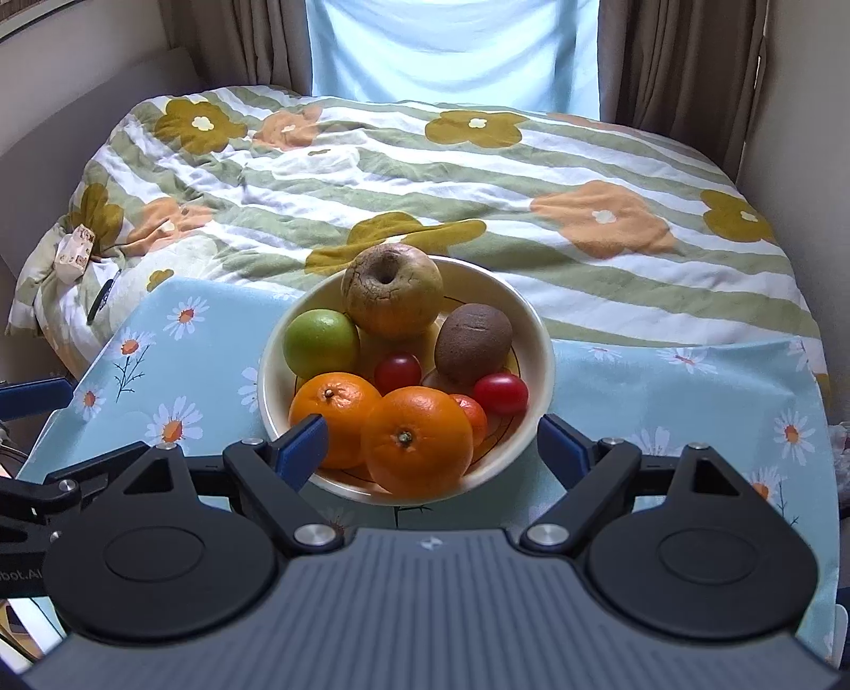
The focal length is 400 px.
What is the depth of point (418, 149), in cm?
90.9
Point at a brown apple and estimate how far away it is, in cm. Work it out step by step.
Location: (391, 283)
Edges: (344, 274), (440, 306)
Span in pixels = √((440 - 344)² + (306 - 274)²) = 101 px
Physical span ≈ 7.0 cm
Depth = focal length · physical span / span in pixels = 400 · 7.0 / 101 = 27.7 cm
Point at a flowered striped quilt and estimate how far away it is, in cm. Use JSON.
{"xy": [627, 238], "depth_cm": 64.5}
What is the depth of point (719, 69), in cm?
80.8
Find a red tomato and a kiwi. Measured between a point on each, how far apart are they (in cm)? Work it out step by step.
Red tomato: pixel (503, 394), depth ≈ 23.8 cm
Kiwi: pixel (473, 341), depth ≈ 25.7 cm
Difference across the image ≈ 3.6 cm
Depth difference = 25.7 - 23.8 = 1.9 cm
Distance = √(difference across the image² + depth difference²) = √(3.6² + 1.9²) = 4.1 cm
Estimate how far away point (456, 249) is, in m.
0.62
